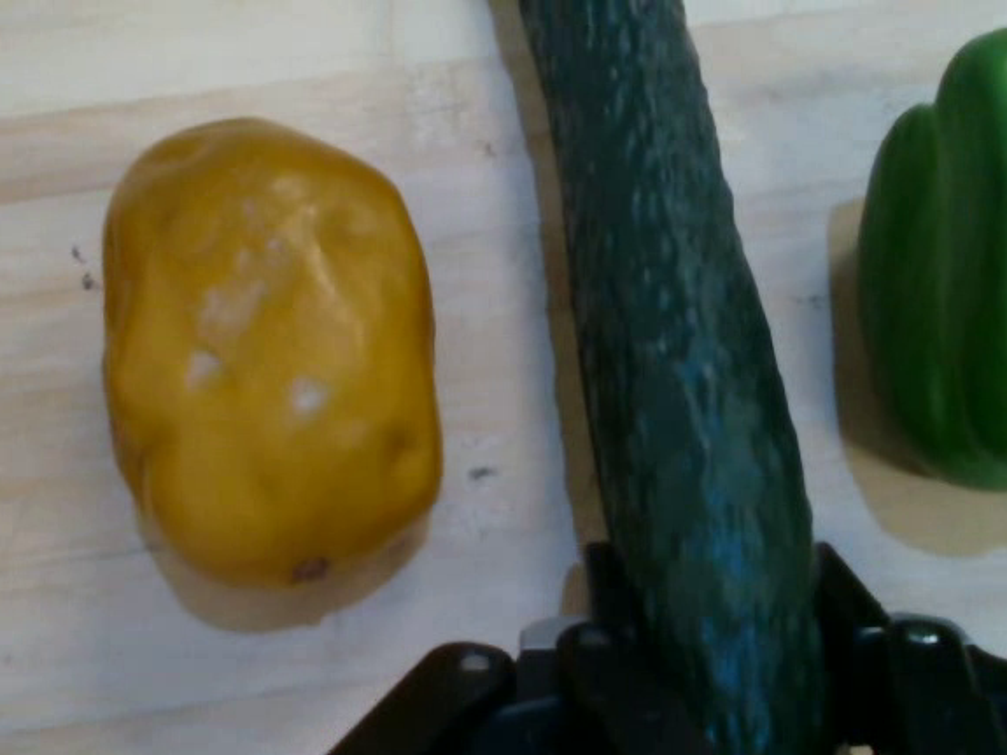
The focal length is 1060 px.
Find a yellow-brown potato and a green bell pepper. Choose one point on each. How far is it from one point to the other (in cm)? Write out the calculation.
Yellow-brown potato: at (274, 351), depth: about 17.3 cm
Green bell pepper: at (981, 263), depth: about 18.0 cm
Offset across the image: about 11.9 cm
Depth offset = 18.0 - 17.3 = 0.7 cm
Distance = sqrt(offset across the image^2 + depth offset^2) = sqrt(11.9^2 + 0.7^2) = 11.9 cm
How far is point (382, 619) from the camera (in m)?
0.209
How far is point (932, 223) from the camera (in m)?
0.194
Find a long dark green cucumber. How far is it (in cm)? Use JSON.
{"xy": [675, 351], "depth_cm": 17.7}
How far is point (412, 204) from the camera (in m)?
0.244
